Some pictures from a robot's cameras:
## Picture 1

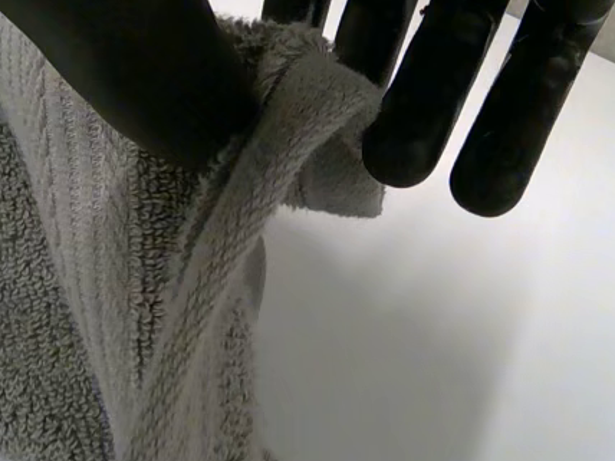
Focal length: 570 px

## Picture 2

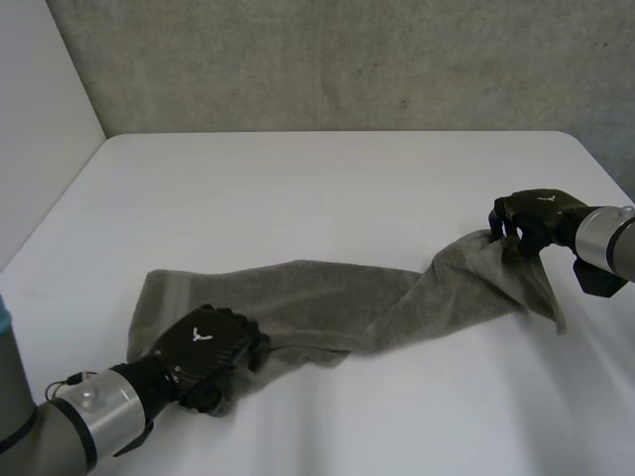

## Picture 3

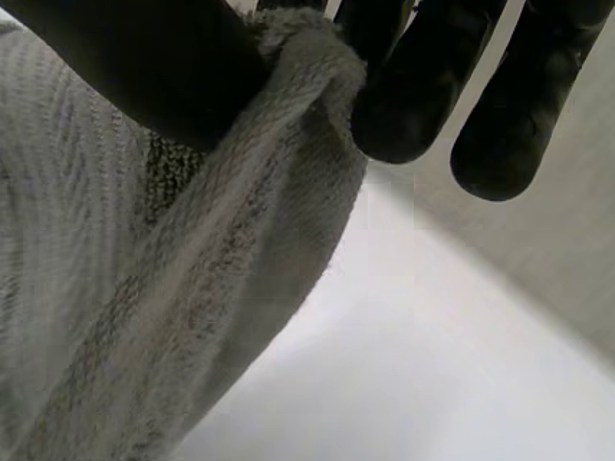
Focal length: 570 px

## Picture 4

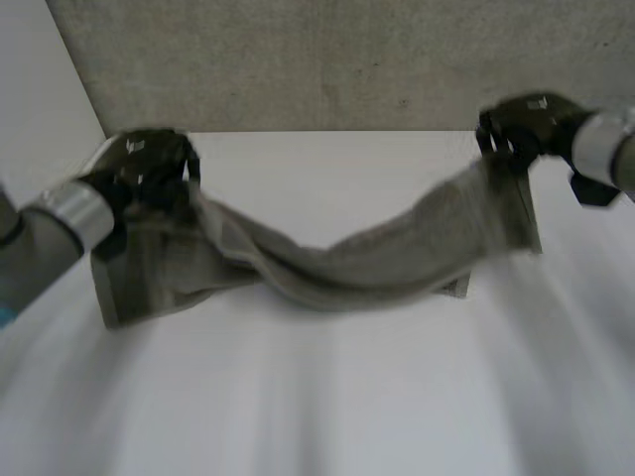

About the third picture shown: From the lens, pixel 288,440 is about 376mm away.
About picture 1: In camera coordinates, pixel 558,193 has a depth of 382mm.
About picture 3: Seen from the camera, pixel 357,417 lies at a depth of 409mm.
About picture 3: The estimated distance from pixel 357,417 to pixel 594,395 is 256mm.
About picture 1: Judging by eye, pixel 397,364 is 276mm from the camera.
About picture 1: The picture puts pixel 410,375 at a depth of 273mm.
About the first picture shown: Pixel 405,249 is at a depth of 326mm.
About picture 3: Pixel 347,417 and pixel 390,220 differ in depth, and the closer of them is pixel 347,417.
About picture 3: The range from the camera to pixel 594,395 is 522mm.
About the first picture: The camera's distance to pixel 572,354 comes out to 297mm.
